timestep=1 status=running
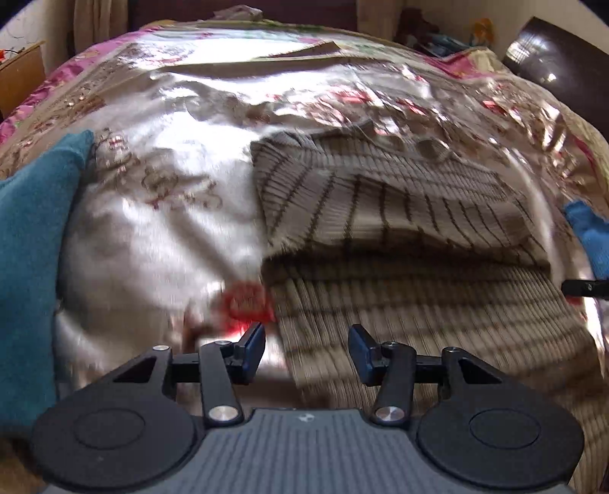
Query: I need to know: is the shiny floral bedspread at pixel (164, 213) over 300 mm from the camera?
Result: no
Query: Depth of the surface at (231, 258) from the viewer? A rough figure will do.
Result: The camera is 214 mm from the surface at (231, 258).
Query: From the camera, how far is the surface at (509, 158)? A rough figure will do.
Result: The depth is 429 mm.
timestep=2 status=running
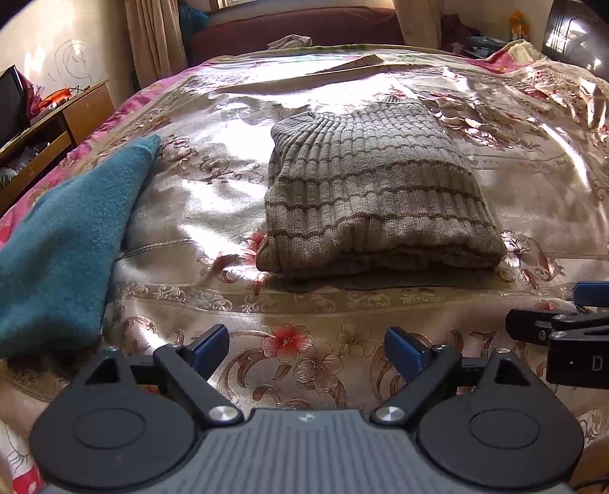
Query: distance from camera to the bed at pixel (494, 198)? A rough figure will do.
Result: Maybe 252 mm.
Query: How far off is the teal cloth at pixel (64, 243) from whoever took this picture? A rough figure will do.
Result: I'd estimate 183 mm.
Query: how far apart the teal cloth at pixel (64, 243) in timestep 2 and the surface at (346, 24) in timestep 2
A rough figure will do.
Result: I get 2147 mm.
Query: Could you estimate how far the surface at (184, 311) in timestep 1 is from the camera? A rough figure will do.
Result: It's about 178 mm away.
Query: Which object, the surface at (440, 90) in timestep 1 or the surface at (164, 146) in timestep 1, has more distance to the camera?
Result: The surface at (440, 90) in timestep 1.
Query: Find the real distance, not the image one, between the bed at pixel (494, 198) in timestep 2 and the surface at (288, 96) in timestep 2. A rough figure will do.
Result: Around 403 mm.
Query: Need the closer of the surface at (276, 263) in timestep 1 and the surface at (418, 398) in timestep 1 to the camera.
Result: The surface at (418, 398) in timestep 1 is the nearer one.
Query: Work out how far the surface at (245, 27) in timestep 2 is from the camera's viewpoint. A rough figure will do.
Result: 1523 mm or so.
